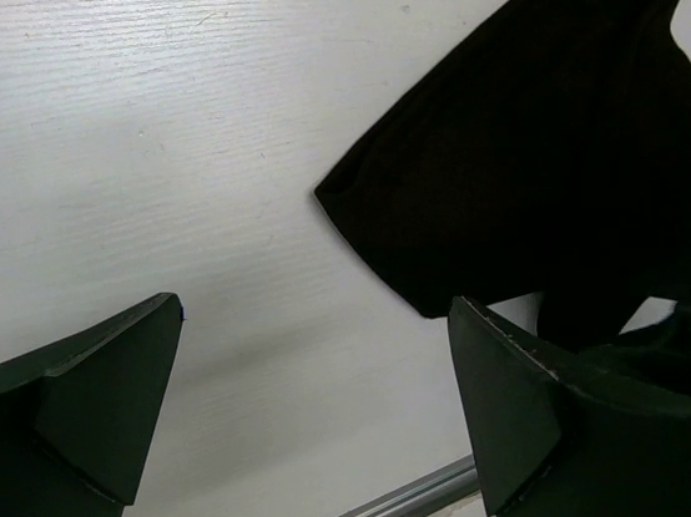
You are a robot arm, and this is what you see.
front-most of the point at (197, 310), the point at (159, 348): The point at (159, 348)
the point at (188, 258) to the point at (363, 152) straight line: 11.3 centimetres
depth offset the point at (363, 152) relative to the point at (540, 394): 19.5 centimetres
